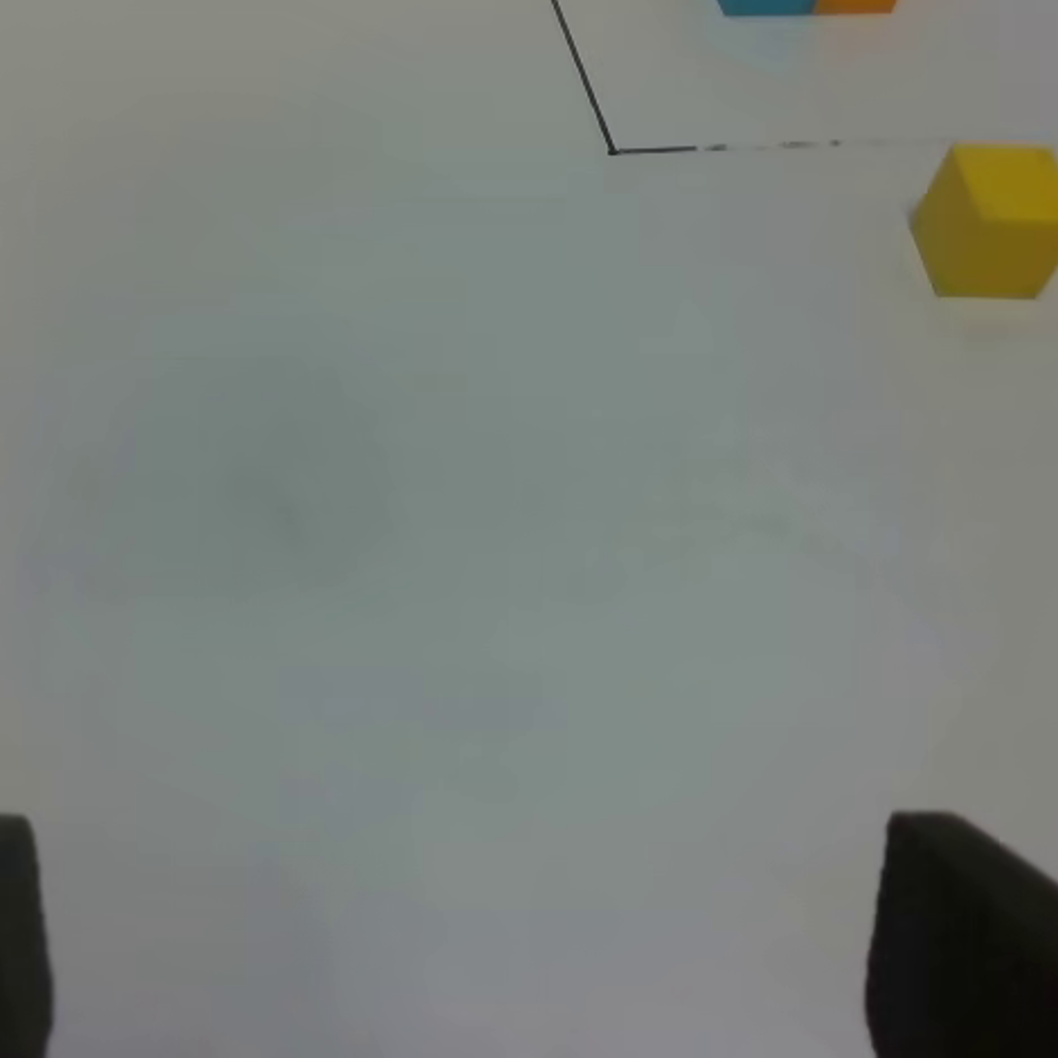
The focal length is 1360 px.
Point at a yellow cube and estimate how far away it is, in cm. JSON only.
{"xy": [996, 219], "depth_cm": 47.7}
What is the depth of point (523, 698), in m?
0.383
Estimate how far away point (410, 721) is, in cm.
37.4
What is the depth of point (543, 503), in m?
0.424
